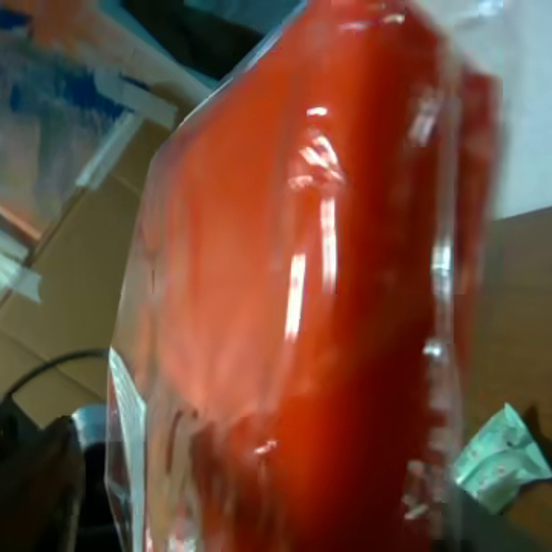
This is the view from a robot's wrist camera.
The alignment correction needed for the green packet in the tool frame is twenty-six centimetres to the right and twenty-six centimetres down.
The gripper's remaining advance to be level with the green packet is twenty-five centimetres.
